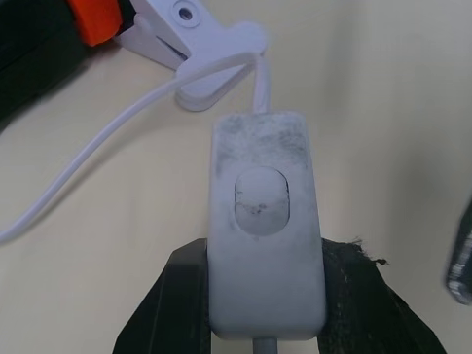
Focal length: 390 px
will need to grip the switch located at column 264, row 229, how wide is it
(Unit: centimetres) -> 1.2 centimetres
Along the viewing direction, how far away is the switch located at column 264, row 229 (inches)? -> 3.1 inches
